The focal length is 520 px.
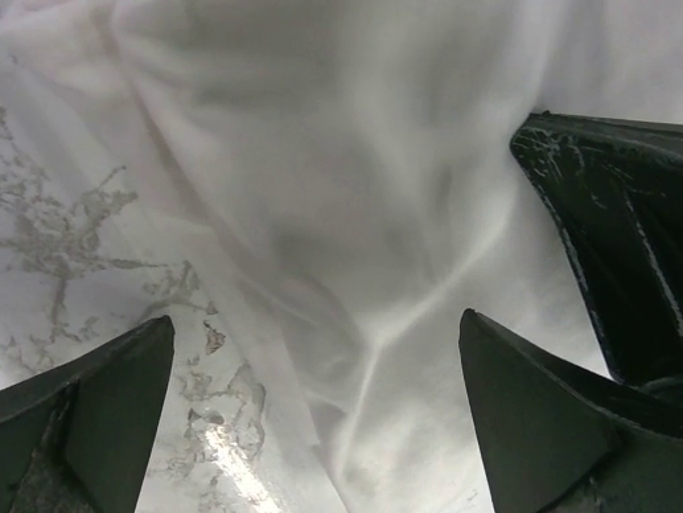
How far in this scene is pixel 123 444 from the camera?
113mm

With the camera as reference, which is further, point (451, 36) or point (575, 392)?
point (451, 36)

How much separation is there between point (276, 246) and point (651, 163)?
8.9 cm

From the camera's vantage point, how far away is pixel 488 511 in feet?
0.862

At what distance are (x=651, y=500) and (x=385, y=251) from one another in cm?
8.5

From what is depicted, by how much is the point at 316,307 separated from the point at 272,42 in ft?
0.219

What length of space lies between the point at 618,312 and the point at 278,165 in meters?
0.096

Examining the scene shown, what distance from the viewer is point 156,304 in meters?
0.146

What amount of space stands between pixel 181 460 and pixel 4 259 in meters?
0.088

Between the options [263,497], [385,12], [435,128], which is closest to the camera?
[385,12]

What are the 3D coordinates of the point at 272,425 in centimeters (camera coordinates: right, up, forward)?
(-2.4, -6.0, 18.2)

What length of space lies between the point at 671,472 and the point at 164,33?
107 mm

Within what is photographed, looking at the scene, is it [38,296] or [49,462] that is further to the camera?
[38,296]

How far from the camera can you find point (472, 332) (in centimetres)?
14.1

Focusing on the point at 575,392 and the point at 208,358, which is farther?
the point at 208,358

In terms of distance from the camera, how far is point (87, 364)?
0.103 metres

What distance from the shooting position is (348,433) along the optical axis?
0.157m

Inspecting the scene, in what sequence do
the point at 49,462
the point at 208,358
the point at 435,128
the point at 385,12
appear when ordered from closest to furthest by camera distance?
1. the point at 49,462
2. the point at 385,12
3. the point at 435,128
4. the point at 208,358

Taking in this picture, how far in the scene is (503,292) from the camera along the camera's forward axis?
0.556 ft

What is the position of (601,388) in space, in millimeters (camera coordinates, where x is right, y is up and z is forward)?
(46, -23, 94)

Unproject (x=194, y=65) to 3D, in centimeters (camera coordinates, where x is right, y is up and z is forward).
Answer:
(-3.0, 3.9, 10.4)

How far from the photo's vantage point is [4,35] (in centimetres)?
10.8

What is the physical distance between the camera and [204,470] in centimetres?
17.8
